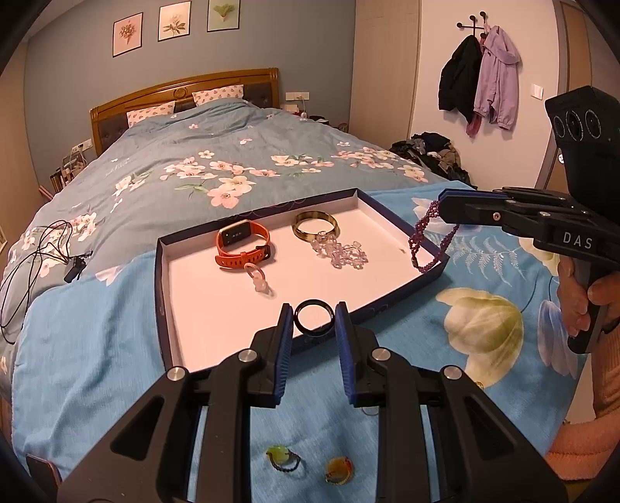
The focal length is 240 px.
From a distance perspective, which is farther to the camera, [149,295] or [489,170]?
[489,170]

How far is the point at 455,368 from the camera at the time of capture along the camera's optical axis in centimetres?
6.5

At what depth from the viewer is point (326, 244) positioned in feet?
0.985

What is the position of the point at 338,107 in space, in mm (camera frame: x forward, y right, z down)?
(2330, 283, -1588)

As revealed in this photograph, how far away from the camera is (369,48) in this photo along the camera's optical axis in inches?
68.02

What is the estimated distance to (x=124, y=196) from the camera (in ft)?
1.688

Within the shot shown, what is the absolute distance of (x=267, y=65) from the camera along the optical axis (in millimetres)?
1734

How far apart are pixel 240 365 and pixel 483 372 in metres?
0.223

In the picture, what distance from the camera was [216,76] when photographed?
1.549 metres

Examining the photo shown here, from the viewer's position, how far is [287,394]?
0.525ft

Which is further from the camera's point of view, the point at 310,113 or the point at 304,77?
the point at 310,113

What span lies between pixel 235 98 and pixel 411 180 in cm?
163.0

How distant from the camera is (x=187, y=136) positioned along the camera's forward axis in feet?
3.481

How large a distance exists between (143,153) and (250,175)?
0.676 meters

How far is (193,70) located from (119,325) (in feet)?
7.437

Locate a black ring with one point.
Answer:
[313,318]

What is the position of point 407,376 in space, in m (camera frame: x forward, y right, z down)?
(0.065, 0.031, 0.041)

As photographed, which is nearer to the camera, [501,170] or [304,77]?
[501,170]
